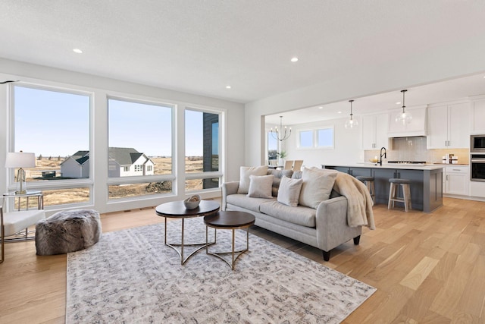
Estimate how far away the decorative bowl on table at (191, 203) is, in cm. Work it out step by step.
Endpoints: (183, 201), (200, 201)
Real size ≈ 20.4 cm
Apparent size = 200 - 183 = 17 px
Focal length ≈ 220 px
Distance = focal length × real size / apparent size = 220 × 20.4 / 17 = 264.0 cm
